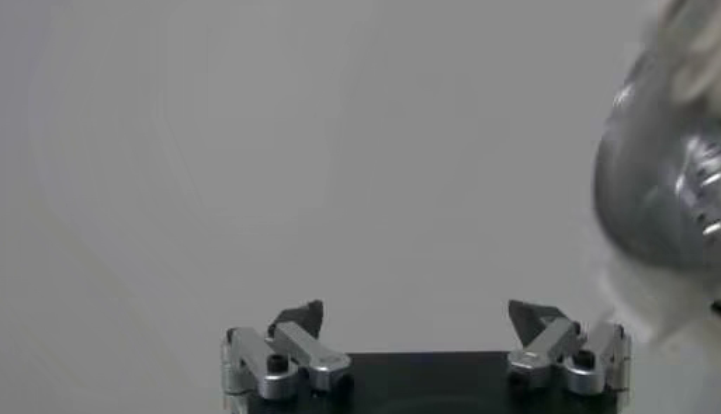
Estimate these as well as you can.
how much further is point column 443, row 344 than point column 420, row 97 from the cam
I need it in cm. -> Roughly 8.4cm
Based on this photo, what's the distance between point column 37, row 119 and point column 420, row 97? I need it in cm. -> Roughly 52.0cm
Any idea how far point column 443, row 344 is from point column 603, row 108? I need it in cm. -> Roughly 37.0cm
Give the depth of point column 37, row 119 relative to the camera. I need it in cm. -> Roughly 65.0cm
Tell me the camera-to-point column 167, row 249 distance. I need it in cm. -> Roughly 65.8cm
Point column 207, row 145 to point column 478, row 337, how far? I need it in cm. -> Roughly 44.5cm
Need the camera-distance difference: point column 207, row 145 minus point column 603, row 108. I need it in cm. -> Roughly 8.5cm
